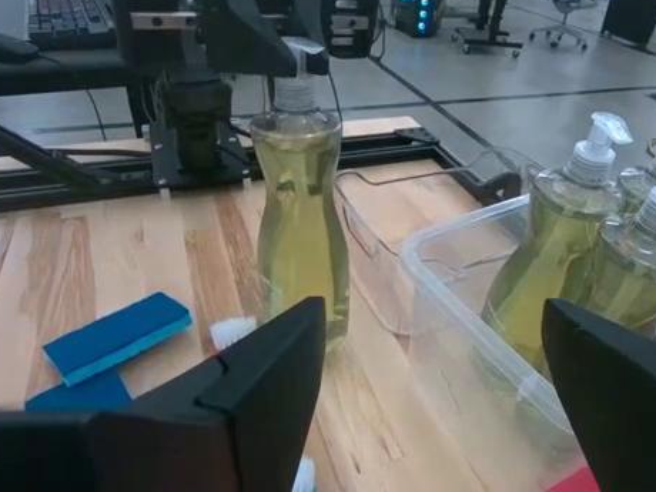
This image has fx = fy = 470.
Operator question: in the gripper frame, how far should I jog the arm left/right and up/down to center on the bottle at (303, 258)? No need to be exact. 7 centimeters left, 8 centimeters down.
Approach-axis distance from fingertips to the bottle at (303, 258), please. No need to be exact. 22 centimeters.
